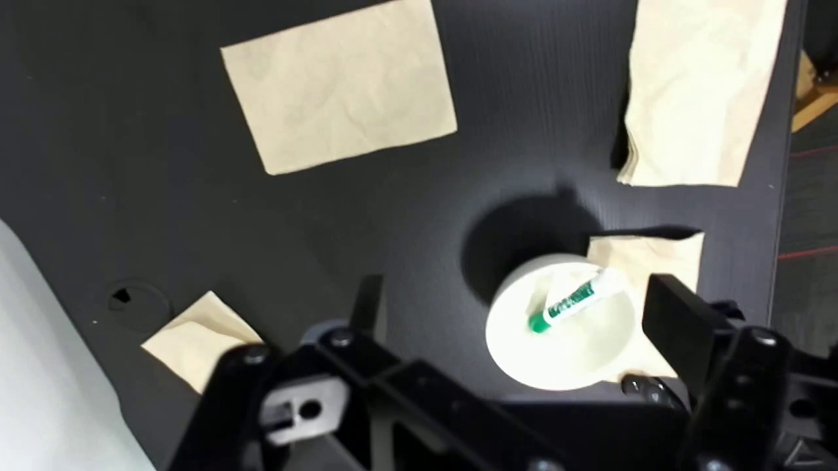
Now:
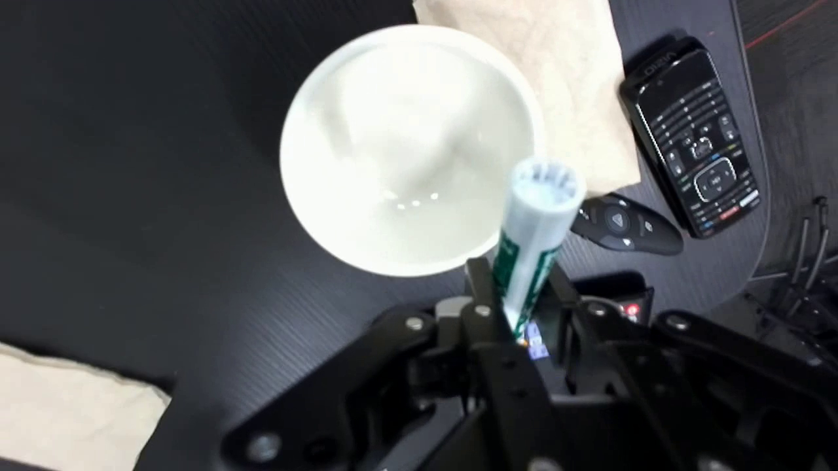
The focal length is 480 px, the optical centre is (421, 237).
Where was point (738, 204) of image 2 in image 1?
hidden
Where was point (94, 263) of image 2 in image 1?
[333, 302]
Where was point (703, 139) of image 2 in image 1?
hidden
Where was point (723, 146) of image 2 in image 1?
hidden
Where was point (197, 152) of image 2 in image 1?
[429, 267]
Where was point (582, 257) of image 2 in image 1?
hidden
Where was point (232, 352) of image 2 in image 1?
hidden
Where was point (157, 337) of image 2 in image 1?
hidden
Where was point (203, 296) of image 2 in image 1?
hidden
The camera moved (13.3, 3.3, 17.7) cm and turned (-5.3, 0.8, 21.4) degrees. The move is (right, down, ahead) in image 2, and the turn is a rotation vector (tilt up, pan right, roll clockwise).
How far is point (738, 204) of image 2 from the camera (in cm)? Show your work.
Match in image 1: hidden, so can't triangulate
Depth ≈ 33.8 cm
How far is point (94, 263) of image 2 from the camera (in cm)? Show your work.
Match in image 1: (333, 302)
Lens distortion: small
Without the rotation = (333, 302) rotated by (5.3, -0.8, -21.4) degrees = (349, 287)
Shift in x = 349 - 94 = 255 px
Pixels from centre = 349 - 421 = -72 px
Depth = (focal length × move right - pixels from centre × move ahead) / shift = (480 × 13.3 - (-72) × 17.7) / 255 = (6384 - (-1274.4)) / 255 = 7658.4 / 255 = 30.0 cm
